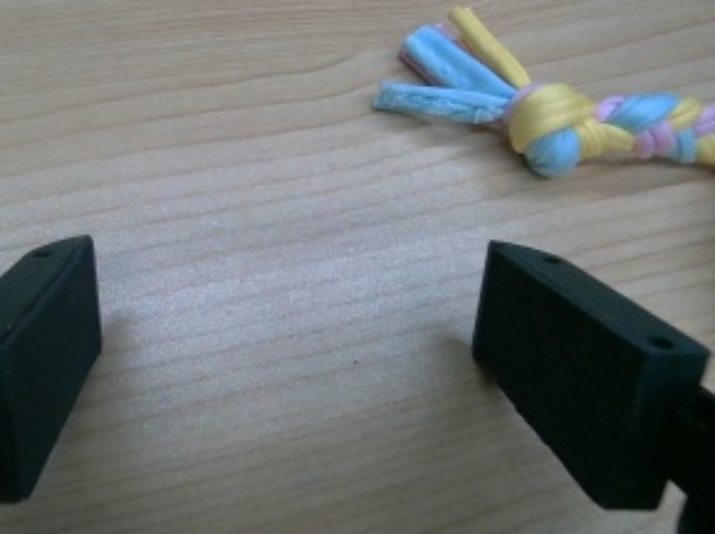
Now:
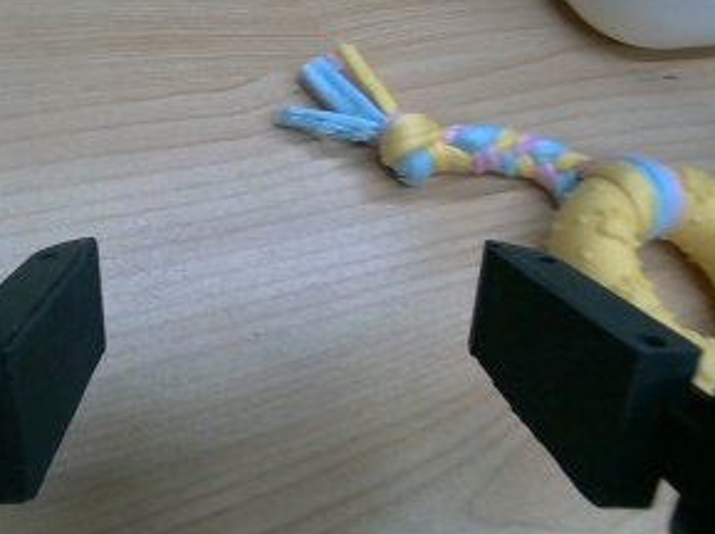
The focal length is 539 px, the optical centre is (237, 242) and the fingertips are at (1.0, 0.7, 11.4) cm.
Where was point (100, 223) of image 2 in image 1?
[165, 224]
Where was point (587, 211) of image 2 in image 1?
out of view
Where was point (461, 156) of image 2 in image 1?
[622, 137]
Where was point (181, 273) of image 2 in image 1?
[261, 284]
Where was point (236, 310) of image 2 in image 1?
[329, 331]
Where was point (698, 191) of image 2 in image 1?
out of view
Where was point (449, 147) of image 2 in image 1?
[604, 125]
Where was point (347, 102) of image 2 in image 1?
[464, 76]
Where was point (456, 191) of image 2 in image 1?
[612, 183]
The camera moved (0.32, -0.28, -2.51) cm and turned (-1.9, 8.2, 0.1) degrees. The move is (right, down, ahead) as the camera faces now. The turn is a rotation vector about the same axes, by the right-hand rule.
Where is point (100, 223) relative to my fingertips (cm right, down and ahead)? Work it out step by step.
Same point in image 1: (165, 224)
Lens distortion: small
Without the rotation = (165, 224) rotated by (1.9, -8.2, -0.1) degrees = (84, 205)
Shift in y = 205 − 223 = -18 px
Pixels from centre = 205 − 242 = -37 px
Depth = (focal length × move down − pixels from centre × move ahead) / shift = (539 × (-0.28) − (-37) × (-2.51)) / (-18) = (-150.92 − 92.87) / (-18) = -243.79 / (-18) = 13.5 cm
Right of the camera = (x − centre x) × depth / focal length = (100 − 237) × 13.5 / 539 = -3.4 cm
Down from the camera = (y − centre y) × depth / focal length = (223 − 242) × 13.5 / 539 = -0.5 cm
From the fingertips = (right, down, depth) − fingertips = (-3.4, -0.5, 13.5) − (1.0, 0.7, 11.4) = (-4.4, -1.2, 2.1) cm
Would closing now pinch that exact spot? no
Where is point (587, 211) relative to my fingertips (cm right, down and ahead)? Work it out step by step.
Same point in image 1: out of view, so can't triangulate
Estimated depth ≈ 13.6 cm
Right of the camera = (x − centre x) × depth / focal length = (587 − 237) × 13.6 / 539 = 8.8 cm
Down from the camera = (y − centre y) × depth / focal length = (211 − 242) × 13.6 / 539 = -0.8 cm
From the fingertips = (right, down, depth) − fingertips = (8.8, -0.8, 13.6) − (1.0, 0.7, 11.4) = (7.8, -1.5, 2.2) cm
Would closing now pinch that exact spot? no
